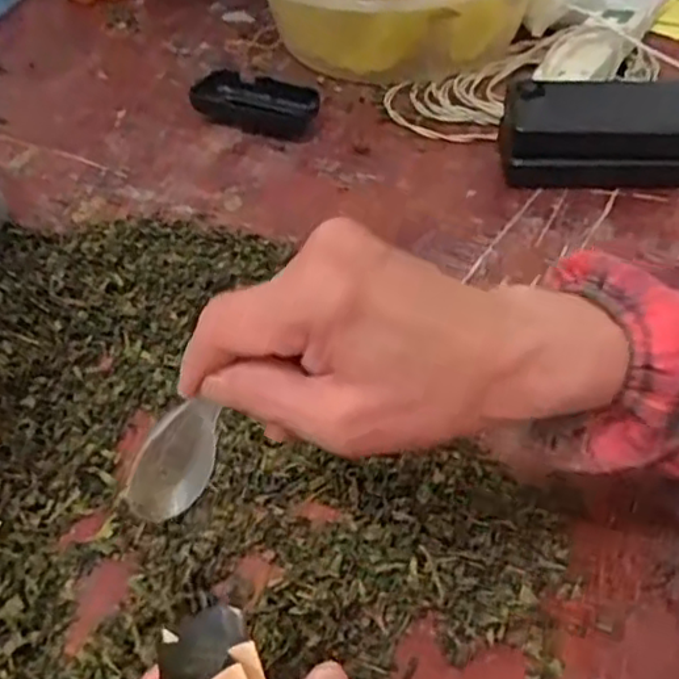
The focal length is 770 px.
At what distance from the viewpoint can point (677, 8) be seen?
0.736m

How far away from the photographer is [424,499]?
39.7 centimetres

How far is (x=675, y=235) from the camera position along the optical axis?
54.4cm

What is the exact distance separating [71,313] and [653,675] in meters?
0.378

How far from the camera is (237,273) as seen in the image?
515 millimetres

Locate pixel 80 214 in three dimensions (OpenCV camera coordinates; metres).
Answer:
(-0.196, -0.094, 0.582)

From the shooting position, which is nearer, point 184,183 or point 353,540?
point 353,540

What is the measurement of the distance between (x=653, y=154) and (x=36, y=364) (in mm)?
447

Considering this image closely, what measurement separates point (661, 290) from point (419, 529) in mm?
168

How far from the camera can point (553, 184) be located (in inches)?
22.97

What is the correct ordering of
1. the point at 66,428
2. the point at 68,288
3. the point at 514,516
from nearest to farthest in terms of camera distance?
the point at 514,516, the point at 66,428, the point at 68,288

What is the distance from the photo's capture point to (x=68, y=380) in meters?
0.459

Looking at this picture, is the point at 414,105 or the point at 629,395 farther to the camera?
the point at 414,105

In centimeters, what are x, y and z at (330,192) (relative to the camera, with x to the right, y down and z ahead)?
(-0.7, -11.4, 59.6)

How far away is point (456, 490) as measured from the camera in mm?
402

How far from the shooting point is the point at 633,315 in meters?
0.294

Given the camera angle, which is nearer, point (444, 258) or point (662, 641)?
point (662, 641)

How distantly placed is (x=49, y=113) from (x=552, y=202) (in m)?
0.440

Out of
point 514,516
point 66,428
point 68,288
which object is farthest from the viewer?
point 68,288

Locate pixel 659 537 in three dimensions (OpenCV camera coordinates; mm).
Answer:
(161, 100, 387)

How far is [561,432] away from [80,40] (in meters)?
0.679

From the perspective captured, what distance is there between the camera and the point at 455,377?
264 millimetres

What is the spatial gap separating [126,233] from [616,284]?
36.6cm
